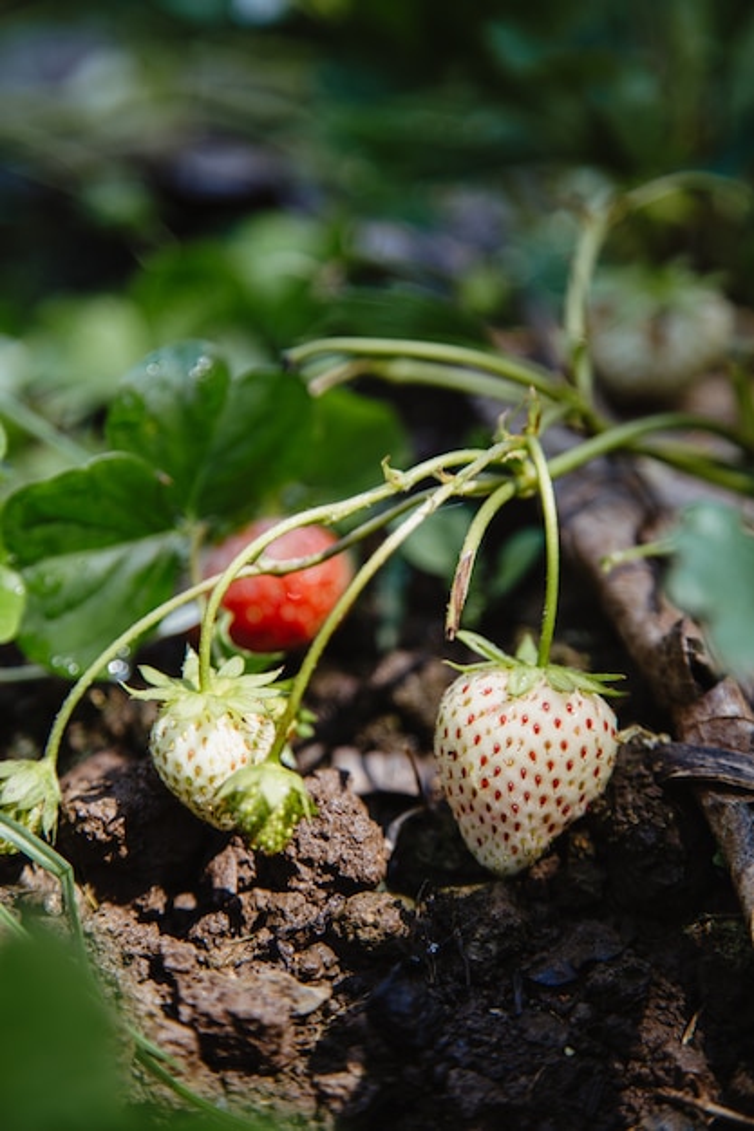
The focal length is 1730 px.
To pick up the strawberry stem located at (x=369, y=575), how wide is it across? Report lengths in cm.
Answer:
0.2 centimeters
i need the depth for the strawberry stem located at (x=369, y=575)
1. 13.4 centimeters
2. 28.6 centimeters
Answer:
2
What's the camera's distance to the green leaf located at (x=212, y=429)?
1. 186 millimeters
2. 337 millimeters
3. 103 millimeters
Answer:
2
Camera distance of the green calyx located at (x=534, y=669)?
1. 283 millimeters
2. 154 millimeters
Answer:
1
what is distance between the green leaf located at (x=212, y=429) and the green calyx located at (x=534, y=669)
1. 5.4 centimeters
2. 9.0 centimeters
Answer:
2
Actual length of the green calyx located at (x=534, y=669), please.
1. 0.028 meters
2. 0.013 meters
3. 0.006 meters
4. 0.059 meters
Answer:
1
